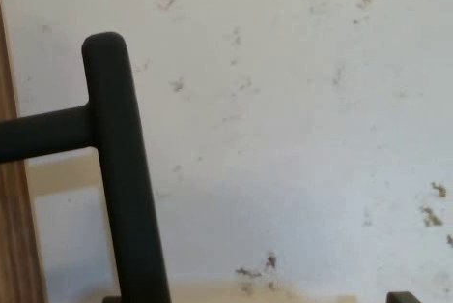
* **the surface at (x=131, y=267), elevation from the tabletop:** 3.1 in
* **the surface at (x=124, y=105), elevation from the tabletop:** 2.9 in
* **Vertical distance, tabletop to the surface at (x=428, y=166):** 0.0 in
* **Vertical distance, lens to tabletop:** 9.7 in
